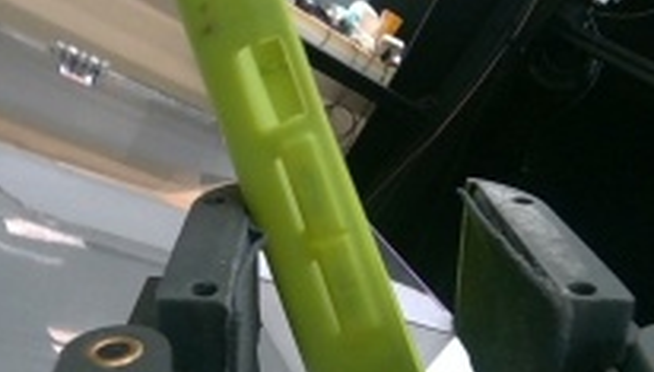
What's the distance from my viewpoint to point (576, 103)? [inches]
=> approximately 61.7 in
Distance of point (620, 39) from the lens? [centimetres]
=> approximately 150.5 cm
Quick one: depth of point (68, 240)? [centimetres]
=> approximately 19.9 cm
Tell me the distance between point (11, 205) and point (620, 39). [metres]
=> approximately 1.532 m
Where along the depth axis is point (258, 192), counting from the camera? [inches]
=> approximately 3.7 in
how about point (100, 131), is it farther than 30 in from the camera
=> no
